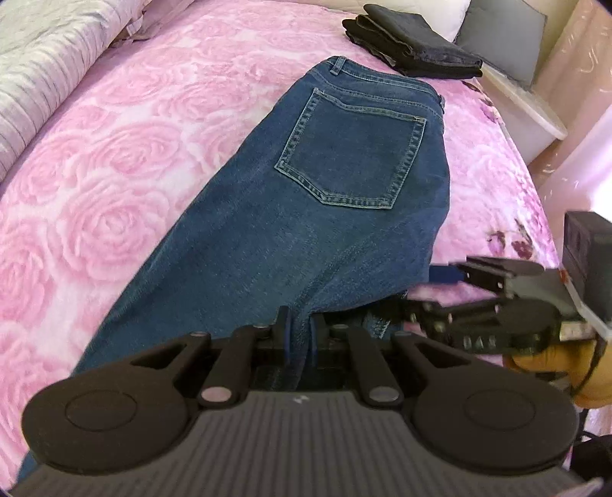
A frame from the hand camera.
Work out which of the jeans at (306,214) and the spot at pixel (225,328) is closer to the camera. Answer null if you can't see it. spot at pixel (225,328)
At which pixel can you see the pink bed, and how far away, in cm? Answer null if you can't see it. (115,153), 26.9 centimetres
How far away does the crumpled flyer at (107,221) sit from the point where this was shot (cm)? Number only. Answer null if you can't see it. null
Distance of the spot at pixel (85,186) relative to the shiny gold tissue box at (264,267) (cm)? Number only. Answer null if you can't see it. null
